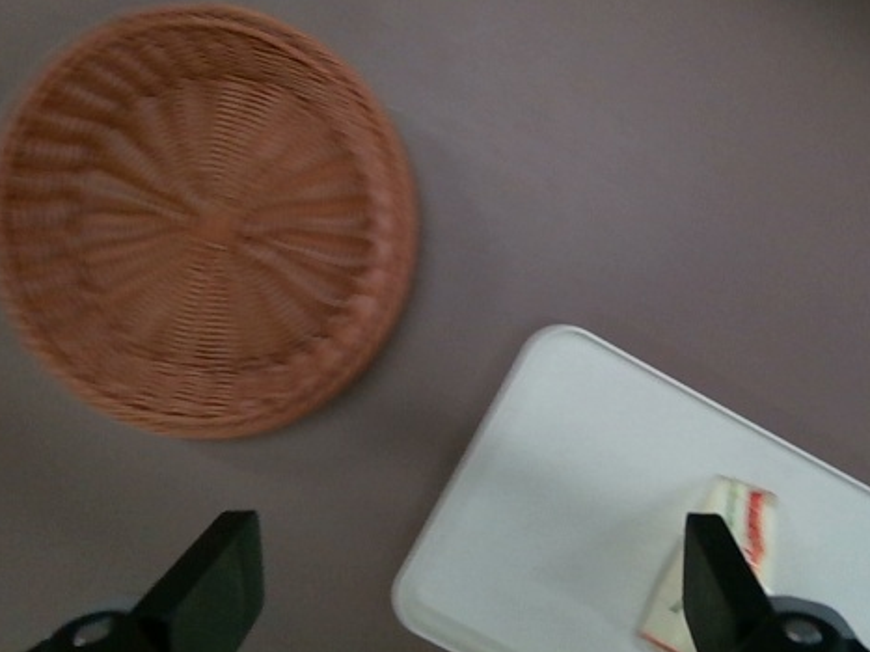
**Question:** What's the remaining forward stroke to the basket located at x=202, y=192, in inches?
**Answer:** I'd say 15.0 inches.

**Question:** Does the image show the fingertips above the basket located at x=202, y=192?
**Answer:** No.

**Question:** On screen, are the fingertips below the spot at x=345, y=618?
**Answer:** No.

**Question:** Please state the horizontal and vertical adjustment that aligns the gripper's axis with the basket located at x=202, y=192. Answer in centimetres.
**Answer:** It's 22.7 centimetres left and 6.3 centimetres up.

